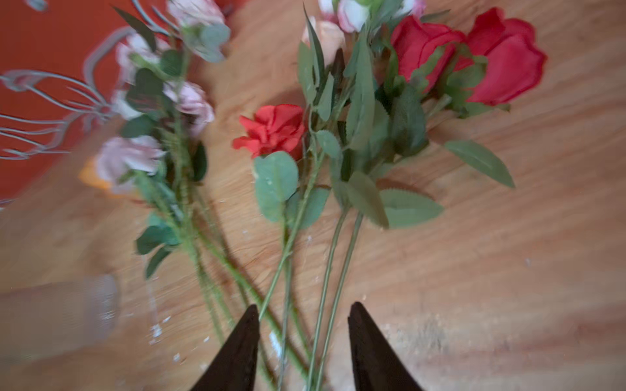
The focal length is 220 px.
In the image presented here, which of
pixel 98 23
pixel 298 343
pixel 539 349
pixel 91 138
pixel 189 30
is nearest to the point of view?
pixel 539 349

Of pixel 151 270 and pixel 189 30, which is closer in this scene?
pixel 151 270

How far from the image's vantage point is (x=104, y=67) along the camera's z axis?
36.3cm

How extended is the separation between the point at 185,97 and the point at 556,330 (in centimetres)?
39.8

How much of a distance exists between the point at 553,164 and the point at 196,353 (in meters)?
0.376

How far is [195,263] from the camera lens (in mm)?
245

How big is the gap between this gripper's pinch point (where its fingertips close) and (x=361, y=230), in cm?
12.5

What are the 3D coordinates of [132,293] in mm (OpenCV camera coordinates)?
(-244, 138, 309)

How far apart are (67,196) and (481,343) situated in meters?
0.649

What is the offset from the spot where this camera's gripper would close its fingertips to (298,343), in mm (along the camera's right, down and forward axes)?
(-6, 88, 115)

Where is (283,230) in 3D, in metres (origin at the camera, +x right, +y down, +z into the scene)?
(-0.023, 0.040, 0.227)

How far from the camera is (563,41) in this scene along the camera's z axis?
17.4 cm

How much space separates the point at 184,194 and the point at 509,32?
0.322 metres

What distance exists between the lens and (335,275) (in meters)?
0.208

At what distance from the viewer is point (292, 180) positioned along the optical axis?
0.211 metres

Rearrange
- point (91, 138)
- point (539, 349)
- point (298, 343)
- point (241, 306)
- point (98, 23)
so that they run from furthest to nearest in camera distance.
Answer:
point (91, 138) > point (98, 23) > point (241, 306) > point (298, 343) > point (539, 349)

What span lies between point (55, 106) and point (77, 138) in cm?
8.4

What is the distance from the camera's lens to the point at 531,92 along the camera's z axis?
0.176 meters

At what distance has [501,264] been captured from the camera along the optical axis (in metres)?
0.164

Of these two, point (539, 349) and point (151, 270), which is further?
point (151, 270)

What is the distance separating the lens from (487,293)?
16.4cm

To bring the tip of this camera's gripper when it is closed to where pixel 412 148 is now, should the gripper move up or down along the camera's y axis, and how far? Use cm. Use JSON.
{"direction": "up", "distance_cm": 8.1}

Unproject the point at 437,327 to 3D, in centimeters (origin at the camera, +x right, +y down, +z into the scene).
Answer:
(10.4, 10.2, 17.2)

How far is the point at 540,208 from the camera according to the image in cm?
16.1

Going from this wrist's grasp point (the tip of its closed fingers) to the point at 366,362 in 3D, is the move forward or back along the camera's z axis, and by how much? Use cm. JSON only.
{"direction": "back", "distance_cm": 2.1}

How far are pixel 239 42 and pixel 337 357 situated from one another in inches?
14.90
